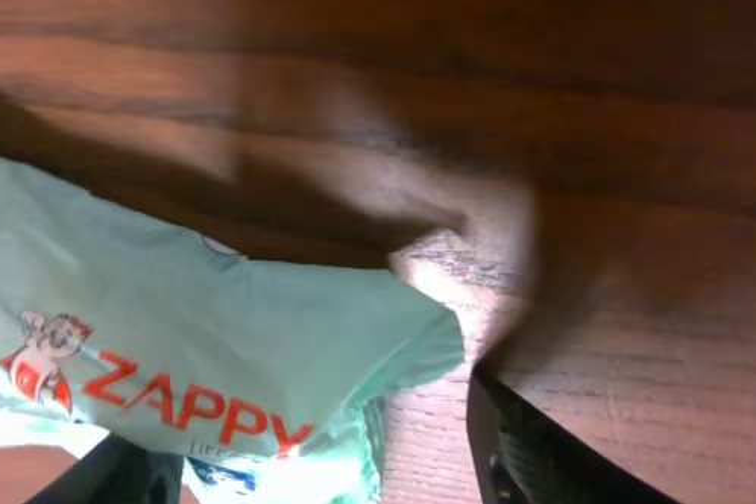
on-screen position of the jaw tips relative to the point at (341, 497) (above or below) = above
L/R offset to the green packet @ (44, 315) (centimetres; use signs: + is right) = -4.2
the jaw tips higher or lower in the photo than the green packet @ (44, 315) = lower
